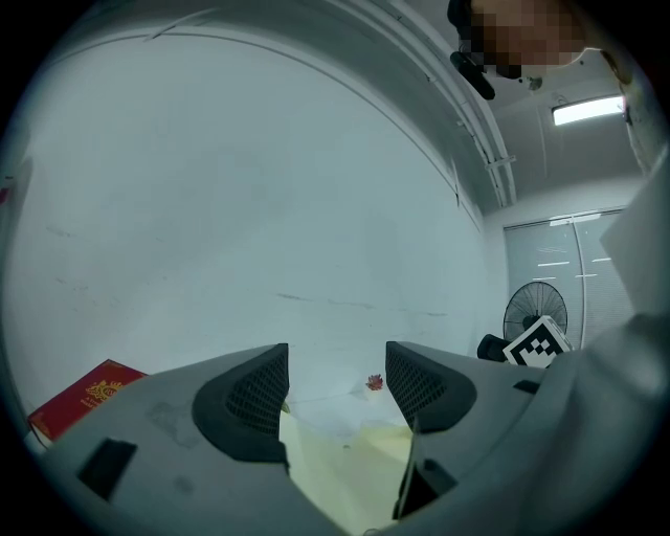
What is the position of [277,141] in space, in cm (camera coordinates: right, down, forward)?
(-17.9, -38.1, 38.9)

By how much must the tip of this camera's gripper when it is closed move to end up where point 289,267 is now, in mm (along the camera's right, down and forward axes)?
(-129, -53, 282)

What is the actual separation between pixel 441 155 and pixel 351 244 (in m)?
1.658

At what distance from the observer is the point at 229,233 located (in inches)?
12.68

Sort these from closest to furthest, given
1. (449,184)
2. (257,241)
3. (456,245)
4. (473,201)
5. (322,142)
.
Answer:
1. (257,241)
2. (322,142)
3. (456,245)
4. (449,184)
5. (473,201)

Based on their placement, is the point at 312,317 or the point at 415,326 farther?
the point at 415,326

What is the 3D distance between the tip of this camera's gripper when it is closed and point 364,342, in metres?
0.446

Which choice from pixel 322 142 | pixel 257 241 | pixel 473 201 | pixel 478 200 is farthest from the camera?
pixel 478 200

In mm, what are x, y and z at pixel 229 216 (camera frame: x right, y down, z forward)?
(-253, -121, 323)

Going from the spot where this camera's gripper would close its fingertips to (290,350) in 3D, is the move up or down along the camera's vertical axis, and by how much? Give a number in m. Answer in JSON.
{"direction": "down", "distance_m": 0.162}

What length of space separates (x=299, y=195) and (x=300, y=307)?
1.019ft

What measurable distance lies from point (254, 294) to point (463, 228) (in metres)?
1.598

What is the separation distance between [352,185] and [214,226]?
44.7cm

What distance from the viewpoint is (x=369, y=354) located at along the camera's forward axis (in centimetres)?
50.4

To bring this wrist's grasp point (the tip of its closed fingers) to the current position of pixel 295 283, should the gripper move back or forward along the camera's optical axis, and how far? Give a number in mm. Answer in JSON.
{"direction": "forward", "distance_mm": 287}

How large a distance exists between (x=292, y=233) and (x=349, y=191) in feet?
0.859

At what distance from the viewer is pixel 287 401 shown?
346mm

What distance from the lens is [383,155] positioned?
643 millimetres

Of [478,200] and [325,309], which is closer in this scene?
[325,309]

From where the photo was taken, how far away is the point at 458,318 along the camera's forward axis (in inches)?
37.61

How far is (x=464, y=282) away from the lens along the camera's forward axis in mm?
1059

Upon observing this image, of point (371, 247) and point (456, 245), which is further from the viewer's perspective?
point (456, 245)

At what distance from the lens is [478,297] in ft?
4.401

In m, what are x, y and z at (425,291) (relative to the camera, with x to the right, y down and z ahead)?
(0.437, 0.120, 0.715)

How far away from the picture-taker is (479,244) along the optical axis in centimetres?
152.6

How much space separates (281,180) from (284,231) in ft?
0.494

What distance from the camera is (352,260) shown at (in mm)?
496
